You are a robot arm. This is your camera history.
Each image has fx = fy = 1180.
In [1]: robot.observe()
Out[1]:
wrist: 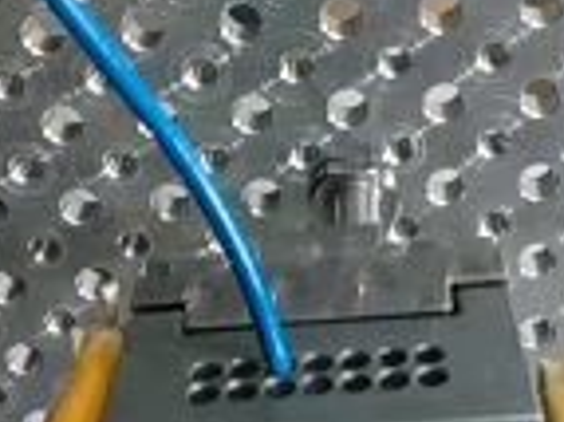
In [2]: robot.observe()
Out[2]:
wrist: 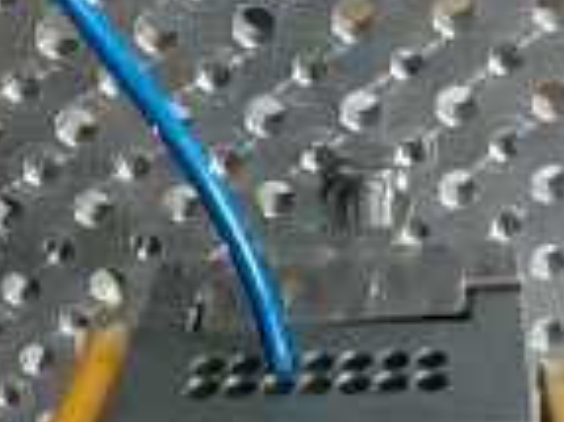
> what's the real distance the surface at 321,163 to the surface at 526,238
Approx. 1.9 inches.
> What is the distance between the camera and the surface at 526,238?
Approx. 10.3 inches.
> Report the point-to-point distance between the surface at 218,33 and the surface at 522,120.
Approx. 2.6 inches.
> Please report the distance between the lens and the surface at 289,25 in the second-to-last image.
Approx. 9.4 inches.
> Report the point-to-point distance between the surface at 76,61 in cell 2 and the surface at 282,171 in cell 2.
Approx. 1.9 inches.
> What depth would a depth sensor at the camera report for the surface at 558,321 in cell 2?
Approx. 10.8 inches.
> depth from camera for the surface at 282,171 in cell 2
Approx. 10.1 inches.
